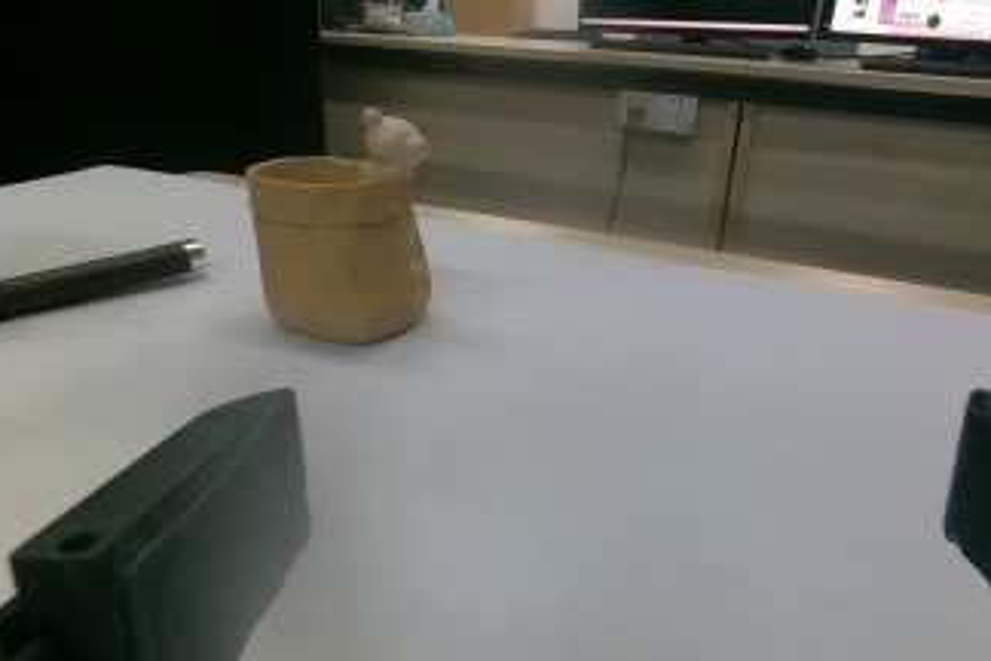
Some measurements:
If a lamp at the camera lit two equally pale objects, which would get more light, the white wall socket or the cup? the cup
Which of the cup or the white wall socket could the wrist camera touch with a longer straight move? the white wall socket
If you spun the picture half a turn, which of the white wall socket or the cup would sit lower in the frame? the white wall socket
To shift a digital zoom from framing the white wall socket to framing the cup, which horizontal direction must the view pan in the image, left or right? left
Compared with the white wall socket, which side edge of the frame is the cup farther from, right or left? right
